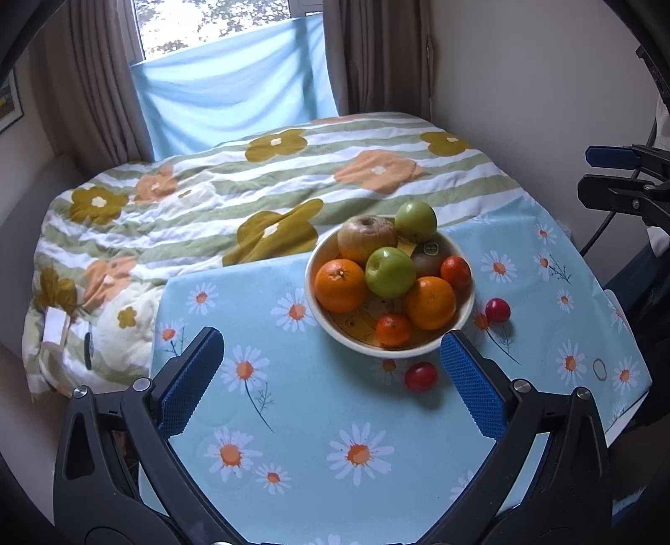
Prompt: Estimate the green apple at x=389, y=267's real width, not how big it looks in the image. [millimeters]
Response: 51 millimeters

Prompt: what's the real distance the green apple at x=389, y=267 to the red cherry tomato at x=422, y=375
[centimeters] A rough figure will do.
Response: 11 centimeters

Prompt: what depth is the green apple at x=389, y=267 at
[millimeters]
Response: 249 millimeters

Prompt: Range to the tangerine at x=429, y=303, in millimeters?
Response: 244 millimeters

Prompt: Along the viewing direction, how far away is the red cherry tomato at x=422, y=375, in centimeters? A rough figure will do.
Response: 22 centimeters

